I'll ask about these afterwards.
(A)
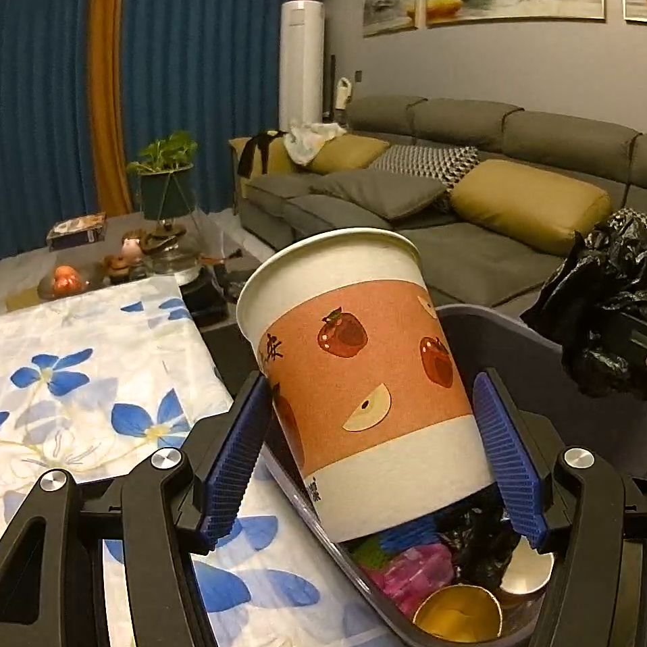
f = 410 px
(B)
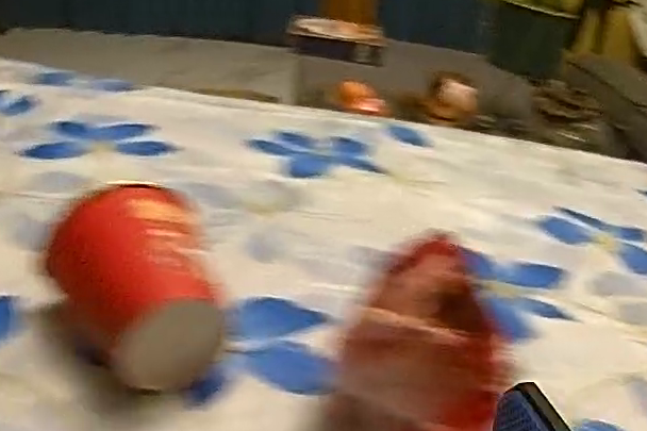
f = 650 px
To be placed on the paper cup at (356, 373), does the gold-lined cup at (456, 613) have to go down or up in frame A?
Up

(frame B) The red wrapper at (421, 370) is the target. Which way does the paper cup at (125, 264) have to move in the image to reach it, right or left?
Right

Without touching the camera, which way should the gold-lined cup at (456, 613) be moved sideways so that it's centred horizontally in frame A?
Left

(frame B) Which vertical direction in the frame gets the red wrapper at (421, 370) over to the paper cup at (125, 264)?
Up

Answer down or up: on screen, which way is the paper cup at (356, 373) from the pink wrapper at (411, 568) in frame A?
Up

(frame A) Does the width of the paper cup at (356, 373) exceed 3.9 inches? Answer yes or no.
No

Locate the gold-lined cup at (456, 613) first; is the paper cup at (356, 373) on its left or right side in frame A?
Left

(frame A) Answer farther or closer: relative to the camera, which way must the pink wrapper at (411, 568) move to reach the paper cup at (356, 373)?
Closer

